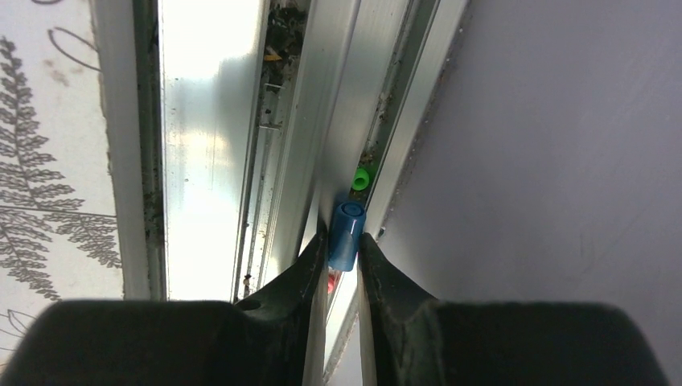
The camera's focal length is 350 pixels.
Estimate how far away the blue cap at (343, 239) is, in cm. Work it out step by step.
Real size ≈ 2.9 cm
Endpoints: (336, 270), (353, 201)
Size in the image = √((353 - 336)² + (270 - 201)²) = 71 px
Depth = focal length × real size / size in the image = 350 × 2.9 / 71 = 14.3 cm
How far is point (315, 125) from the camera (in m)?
0.09
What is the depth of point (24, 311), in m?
0.08
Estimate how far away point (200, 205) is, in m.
0.10
